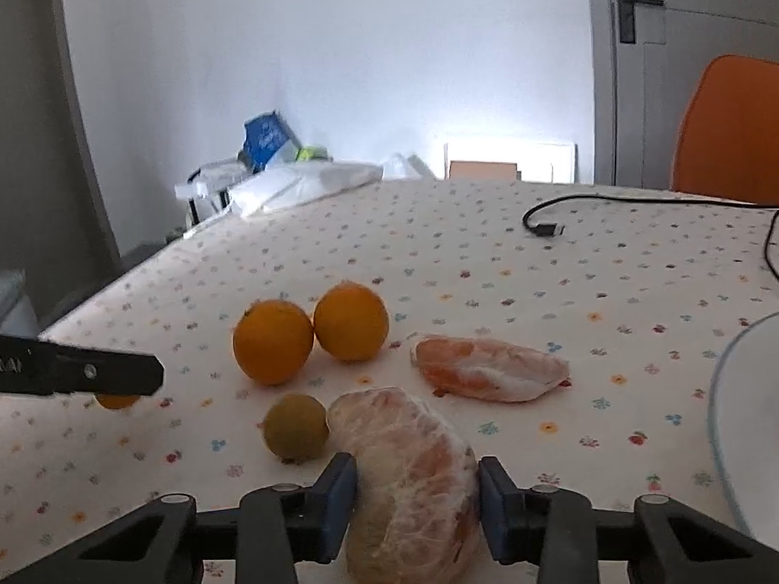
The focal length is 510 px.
In this picture, the small greenish-yellow fruit @ (296, 433) is positioned, with respect to the peeled pomelo segment @ (474, 369), to the left.
To reach the small yellow fruit @ (349, 316), the peeled pomelo segment @ (474, 369) would have to move horizontally in the image, toward the left.
Considering only the image's vertical axis, the way the small yellow fruit @ (349, 316) lies from the small greenish-yellow fruit @ (296, 433) is up.
